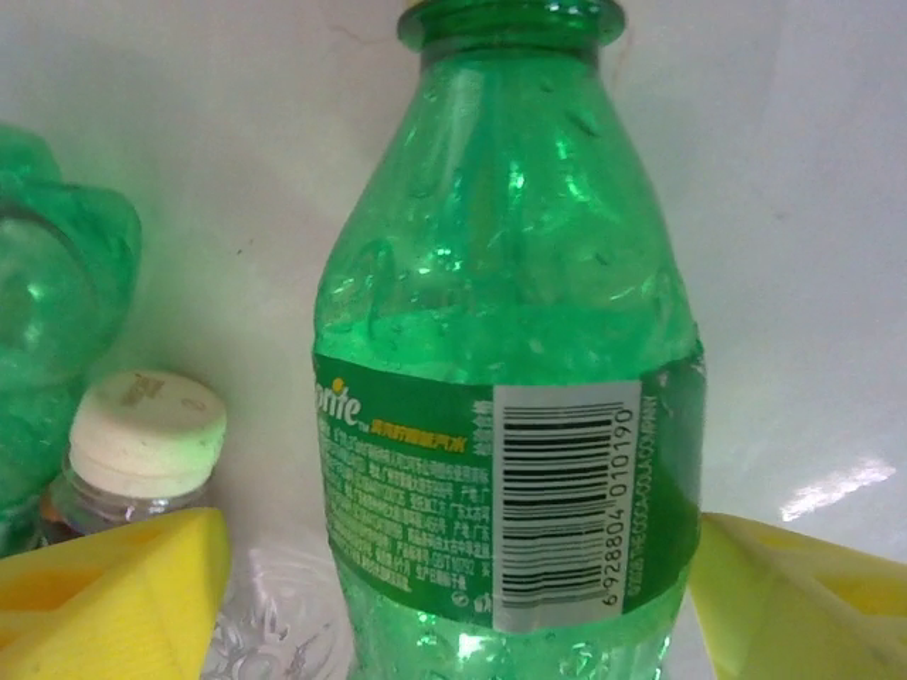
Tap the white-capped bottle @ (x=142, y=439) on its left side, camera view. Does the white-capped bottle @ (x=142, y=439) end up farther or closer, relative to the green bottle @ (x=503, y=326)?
Closer.
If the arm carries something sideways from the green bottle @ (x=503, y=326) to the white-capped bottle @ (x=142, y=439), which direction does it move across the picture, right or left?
Left.
